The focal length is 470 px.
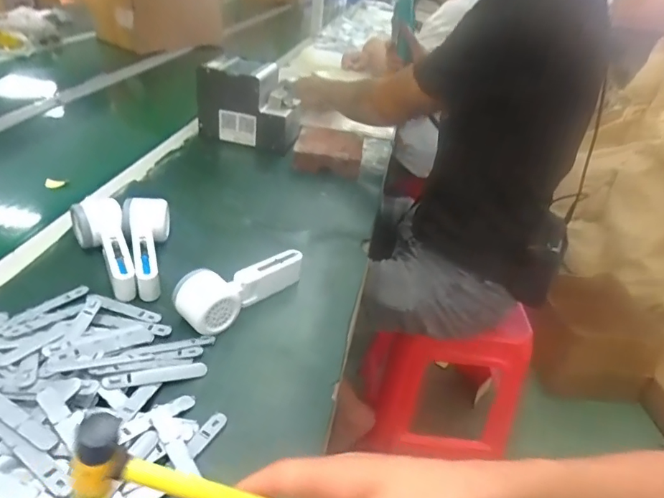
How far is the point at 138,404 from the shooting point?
16.53 inches

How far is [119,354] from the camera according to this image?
0.459 metres

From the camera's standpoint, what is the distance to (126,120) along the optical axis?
1.800 metres

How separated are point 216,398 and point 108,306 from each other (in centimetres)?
18.4

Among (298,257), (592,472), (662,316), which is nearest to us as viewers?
(592,472)

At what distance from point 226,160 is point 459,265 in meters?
0.503

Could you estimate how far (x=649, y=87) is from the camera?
2379 millimetres

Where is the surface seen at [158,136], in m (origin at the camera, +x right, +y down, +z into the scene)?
(-0.693, -0.449, 1.870)

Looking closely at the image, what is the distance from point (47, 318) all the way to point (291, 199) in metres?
0.396

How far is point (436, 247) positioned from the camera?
2.894ft

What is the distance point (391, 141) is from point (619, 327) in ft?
3.323

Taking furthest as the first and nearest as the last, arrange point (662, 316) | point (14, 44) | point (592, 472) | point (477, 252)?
point (662, 316) → point (14, 44) → point (477, 252) → point (592, 472)

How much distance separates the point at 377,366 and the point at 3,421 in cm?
111.8

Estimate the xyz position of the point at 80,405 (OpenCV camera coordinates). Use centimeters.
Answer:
(-21.7, 13.5, 40.5)

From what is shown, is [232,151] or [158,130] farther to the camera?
[158,130]

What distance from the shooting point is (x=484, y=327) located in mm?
893

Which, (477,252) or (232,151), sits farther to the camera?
(232,151)

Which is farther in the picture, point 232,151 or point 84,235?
point 232,151

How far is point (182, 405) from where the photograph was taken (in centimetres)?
43.5

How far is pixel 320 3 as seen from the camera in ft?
6.736

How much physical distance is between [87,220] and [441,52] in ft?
2.170

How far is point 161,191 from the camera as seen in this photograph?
29.63 inches

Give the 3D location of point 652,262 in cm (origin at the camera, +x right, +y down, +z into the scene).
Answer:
(107.8, 4.7, 157.1)
